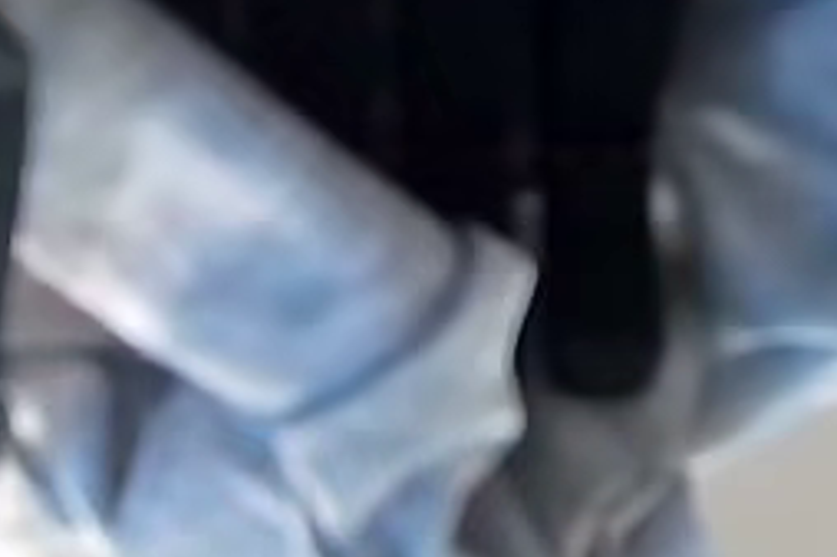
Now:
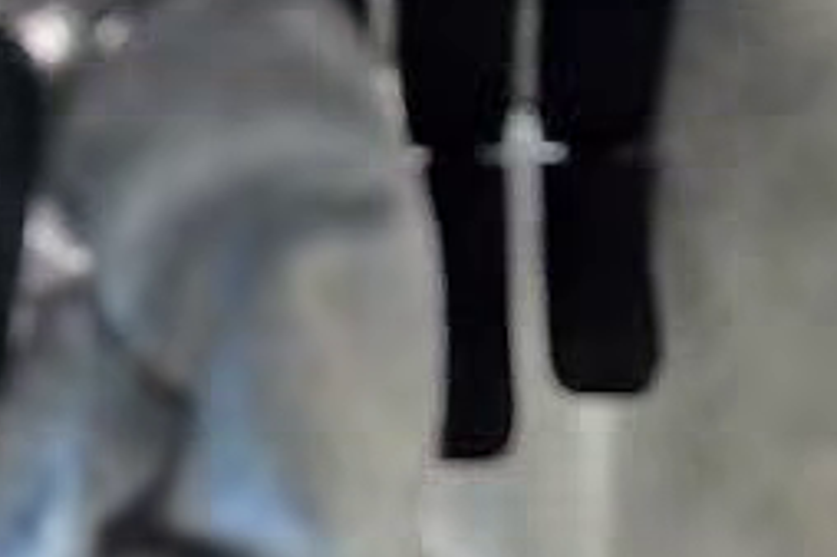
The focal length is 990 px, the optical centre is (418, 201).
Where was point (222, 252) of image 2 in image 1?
moved
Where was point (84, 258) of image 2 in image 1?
moved
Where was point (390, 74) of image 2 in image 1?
moved
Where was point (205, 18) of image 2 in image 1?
moved
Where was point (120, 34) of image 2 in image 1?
moved
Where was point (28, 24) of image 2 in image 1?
moved
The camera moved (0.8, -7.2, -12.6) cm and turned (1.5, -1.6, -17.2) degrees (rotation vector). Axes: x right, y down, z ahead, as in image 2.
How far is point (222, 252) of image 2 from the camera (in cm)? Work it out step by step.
Match in image 1: it moved, so can't triangulate
Depth ≈ 6.8 cm
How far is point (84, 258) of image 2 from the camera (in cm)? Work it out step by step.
Match in image 1: it moved, so can't triangulate
Depth ≈ 7.0 cm
